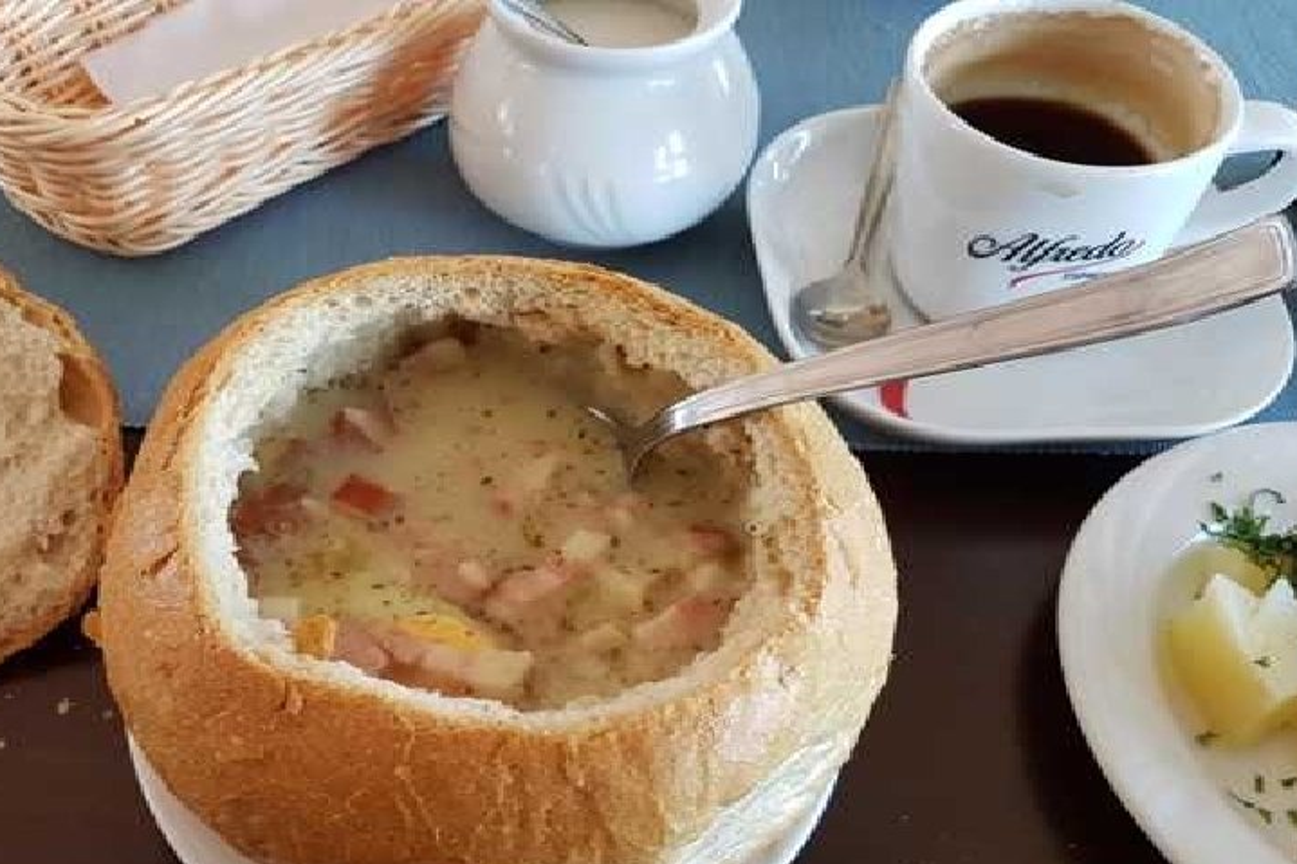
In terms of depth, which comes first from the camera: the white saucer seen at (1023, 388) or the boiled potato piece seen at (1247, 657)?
Should be the boiled potato piece.
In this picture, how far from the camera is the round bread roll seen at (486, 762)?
That's 464 millimetres.
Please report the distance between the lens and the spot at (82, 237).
Depth: 647 millimetres.
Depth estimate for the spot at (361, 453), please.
555 millimetres or so.
